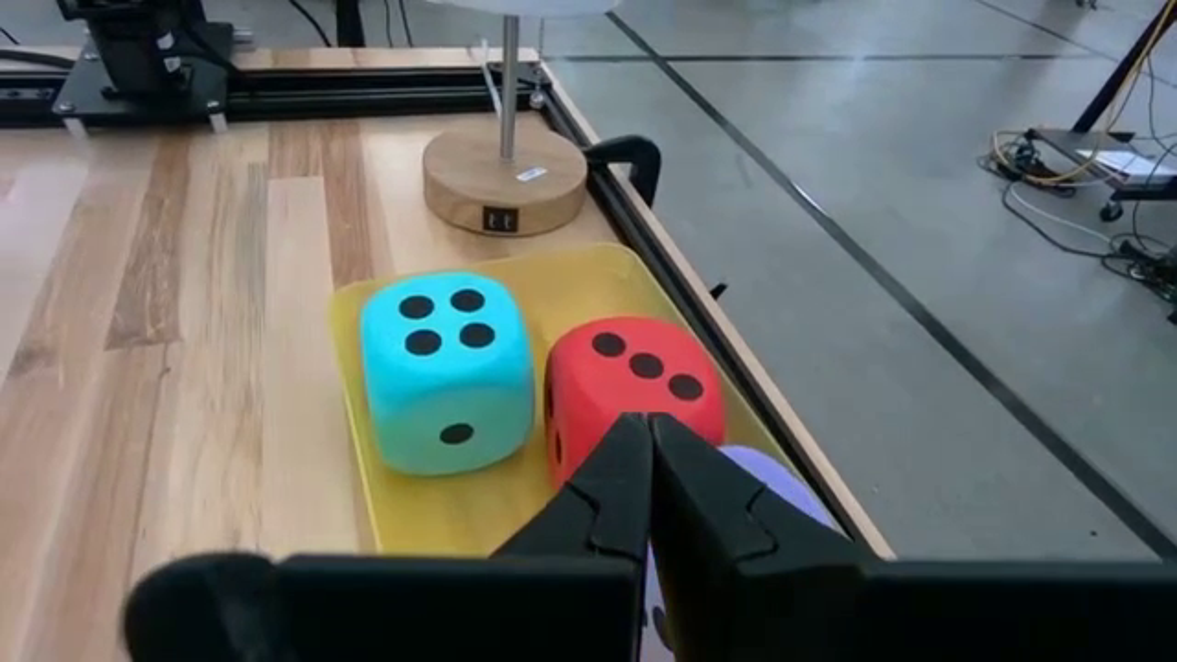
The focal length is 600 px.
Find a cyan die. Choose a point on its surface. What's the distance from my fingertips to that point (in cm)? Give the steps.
Where the fingertips would meet: pixel (649, 434), depth ≈ 10.9 cm
Cyan die: pixel (444, 330), depth ≈ 29.2 cm
Forward = object depth - fingertip depth = 29.2 - 10.9 = 18.3 cm
Right of the fingertips ≈ -8.2 cm
Down from the fingertips ≈ -2.0 cm
Straight-line distance = sqrt(forward^2 + right^2 + down^2) = sqrt(18.3^2 + (-8.2)^2 + (-2.0)^2) = 20.2 cm
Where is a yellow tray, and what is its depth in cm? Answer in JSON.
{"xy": [451, 515], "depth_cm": 31.1}
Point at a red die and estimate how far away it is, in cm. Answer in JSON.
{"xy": [628, 361], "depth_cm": 29.3}
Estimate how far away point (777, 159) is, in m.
2.506
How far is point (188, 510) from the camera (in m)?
0.295
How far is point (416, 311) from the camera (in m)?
0.299
